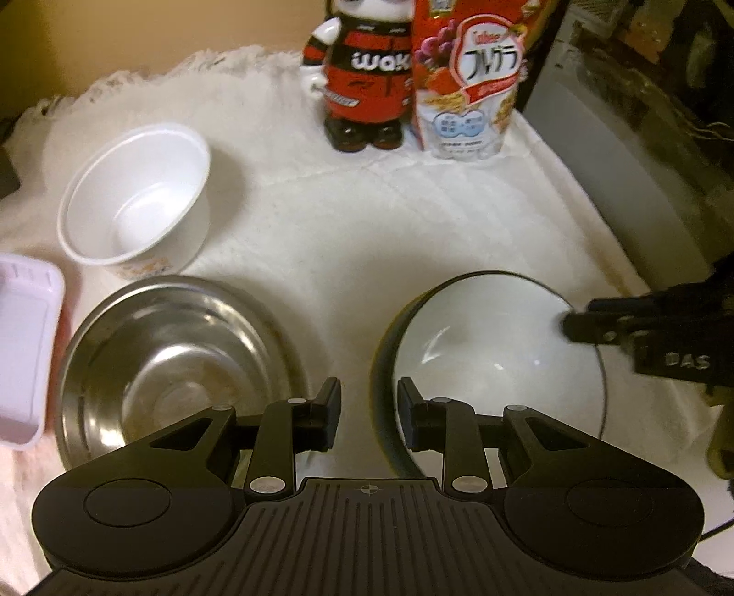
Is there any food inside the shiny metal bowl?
No, the shiny metal bowl is empty.

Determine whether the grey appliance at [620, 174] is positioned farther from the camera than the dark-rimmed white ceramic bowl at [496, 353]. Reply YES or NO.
YES

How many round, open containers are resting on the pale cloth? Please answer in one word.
Three

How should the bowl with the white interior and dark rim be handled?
It should be grasped securely by its rim and set down gently to avoid chipping it.

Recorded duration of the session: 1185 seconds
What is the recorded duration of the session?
1185 seconds

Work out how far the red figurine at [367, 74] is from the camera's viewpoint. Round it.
approximately 27 cm

